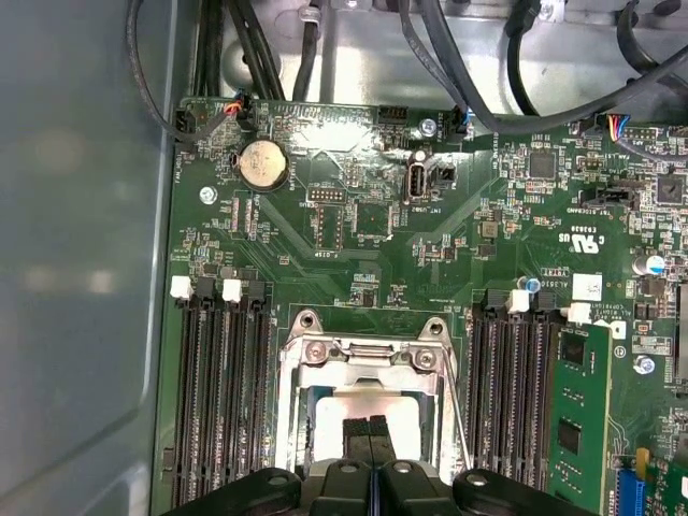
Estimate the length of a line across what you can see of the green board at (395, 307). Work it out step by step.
Physical size: about 22.4 cm
Endpoints: (166, 307), (676, 307)
Size in the image = 676 - 166 = 510 px
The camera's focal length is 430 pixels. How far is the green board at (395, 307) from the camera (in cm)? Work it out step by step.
Distance from the camera = focal length * physical size / size in the image = 430 * 22.4 / 510 = 18.9 cm
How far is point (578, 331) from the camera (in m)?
0.166
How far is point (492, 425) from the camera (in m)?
0.181
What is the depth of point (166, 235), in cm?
18.6
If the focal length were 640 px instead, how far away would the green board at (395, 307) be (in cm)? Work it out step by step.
Distance from the camera = focal length * physical size / size in the image = 640 * 22.4 / 510 = 28.1 cm
